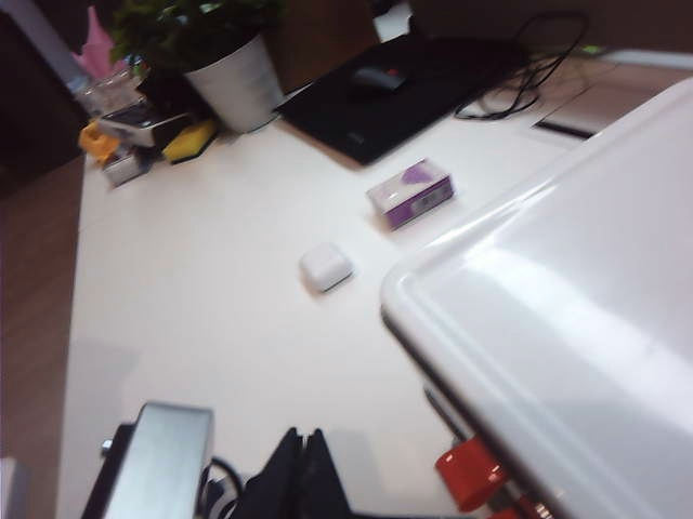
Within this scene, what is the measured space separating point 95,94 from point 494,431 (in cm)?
129.6

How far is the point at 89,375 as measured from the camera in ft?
1.651

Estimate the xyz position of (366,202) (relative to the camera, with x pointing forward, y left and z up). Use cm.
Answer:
(54.1, -1.5, 6.1)

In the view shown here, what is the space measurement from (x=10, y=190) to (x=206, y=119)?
3.607m

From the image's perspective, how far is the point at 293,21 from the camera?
876mm

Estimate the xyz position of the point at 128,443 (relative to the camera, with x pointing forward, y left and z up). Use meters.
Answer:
(0.136, 0.062, -0.051)

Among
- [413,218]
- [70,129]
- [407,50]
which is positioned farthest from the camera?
[70,129]

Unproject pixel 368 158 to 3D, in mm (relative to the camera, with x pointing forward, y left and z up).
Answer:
(596, -19, 121)

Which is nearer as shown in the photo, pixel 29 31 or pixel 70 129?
pixel 29 31

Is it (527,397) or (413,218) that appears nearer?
(527,397)

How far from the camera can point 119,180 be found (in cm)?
95.5

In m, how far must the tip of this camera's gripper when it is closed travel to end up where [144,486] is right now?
0.058

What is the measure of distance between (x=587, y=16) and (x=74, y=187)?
3.666m

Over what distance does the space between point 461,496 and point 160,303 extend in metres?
0.481

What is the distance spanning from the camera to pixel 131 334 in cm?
53.1

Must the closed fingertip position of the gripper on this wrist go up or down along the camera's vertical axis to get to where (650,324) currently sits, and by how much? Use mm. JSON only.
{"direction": "up", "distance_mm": 20}

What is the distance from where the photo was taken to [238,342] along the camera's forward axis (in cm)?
44.6

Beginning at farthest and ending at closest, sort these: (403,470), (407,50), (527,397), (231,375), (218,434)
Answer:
(407,50) → (231,375) → (218,434) → (403,470) → (527,397)

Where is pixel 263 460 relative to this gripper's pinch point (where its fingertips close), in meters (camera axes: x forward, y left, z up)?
(0.244, 0.052, -0.102)

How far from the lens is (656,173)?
167 mm

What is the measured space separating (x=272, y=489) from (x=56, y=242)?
320.5 centimetres

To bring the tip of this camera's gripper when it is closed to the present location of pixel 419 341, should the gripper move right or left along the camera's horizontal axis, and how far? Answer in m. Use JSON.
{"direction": "right", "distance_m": 0.030}

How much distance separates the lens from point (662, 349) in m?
0.120

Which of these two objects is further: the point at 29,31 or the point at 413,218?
the point at 29,31

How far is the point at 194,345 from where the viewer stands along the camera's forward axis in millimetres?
470

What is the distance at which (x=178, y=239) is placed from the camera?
662 mm

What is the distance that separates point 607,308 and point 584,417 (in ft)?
0.113
